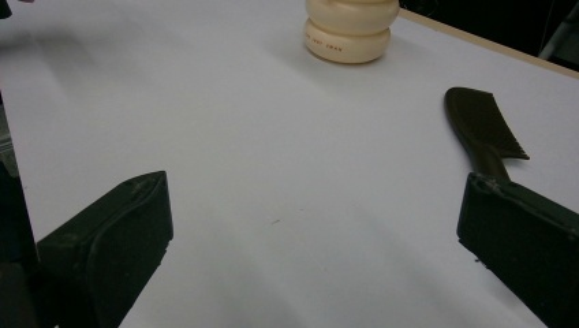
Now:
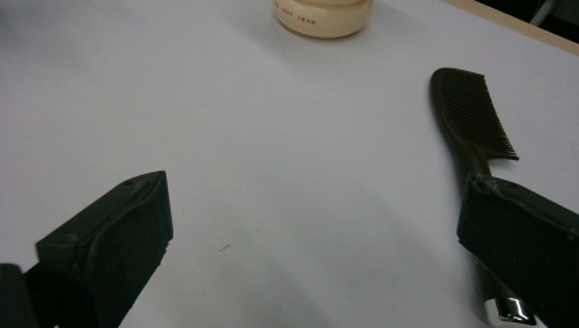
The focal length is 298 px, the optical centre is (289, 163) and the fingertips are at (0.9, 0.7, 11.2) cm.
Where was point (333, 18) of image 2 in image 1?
[356, 46]
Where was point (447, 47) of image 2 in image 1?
[457, 71]
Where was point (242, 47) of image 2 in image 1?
[278, 70]
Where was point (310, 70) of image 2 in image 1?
[338, 88]
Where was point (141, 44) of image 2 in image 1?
[191, 65]
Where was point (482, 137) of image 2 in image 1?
[495, 141]
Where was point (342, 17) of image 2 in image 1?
[363, 45]
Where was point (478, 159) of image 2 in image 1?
[493, 159]
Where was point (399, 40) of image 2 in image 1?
[414, 66]
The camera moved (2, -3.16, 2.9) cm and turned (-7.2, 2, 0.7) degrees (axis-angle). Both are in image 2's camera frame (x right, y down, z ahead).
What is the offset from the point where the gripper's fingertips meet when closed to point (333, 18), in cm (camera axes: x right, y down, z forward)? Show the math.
In image 1: (356, 46)
Lens distortion: small
Corrected for the turn = (356, 46) rotated by (7.2, -2, -0.7) degrees = (347, 1)
Parallax in y = 1 - 18 = -17 px
Pixels from centre = 1 - 163 = -162 px
Depth = (focal length * move down - pixels from centre * move ahead) / parallax = (298 * (-3.16) - (-162) * 2.9) / (-17) = (-941.68 - (-469.8)) / (-17) = -471.88 / (-17) = 27.8 cm
Right of the camera = (x - centre x) * depth / focal length = (333 - 289) * 27.8 / 298 = 4.1 cm
Down from the camera = (y - centre y) * depth / focal length = (18 - 163) * 27.8 / 298 = -13.5 cm
Offset = (right, down, depth) - fingertips = (4.1, -13.5, 27.8) - (0.9, 0.7, 11.2) = (3.2, -14.2, 16.6) cm
Would the fingertips close on that exact spot? no
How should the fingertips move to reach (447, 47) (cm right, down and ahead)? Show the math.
In image 1: (457, 71)
Lens distortion: small
Corrected for the turn = (457, 71) rotated by (7.2, -2, -0.7) degrees = (450, 28)
Parallax in y = 28 - 47 = -19 px
Pixels from centre = 28 - 163 = -135 px
Depth = (focal length * move down - pixels from centre * move ahead) / parallax = (298 * (-3.16) - (-135) * 2.9) / (-19) = (-941.68 - (-391.5)) / (-19) = -550.18 / (-19) = 29.0 cm
Right of the camera ~ 15.6 cm
Down from the camera ~ -11.4 cm
Offset = (right, down, depth) - fingertips = (15.6, -11.4, 29.0) - (0.9, 0.7, 11.2) = (14.7, -12.1, 17.8) cm
Would the fingertips close on that exact spot? no
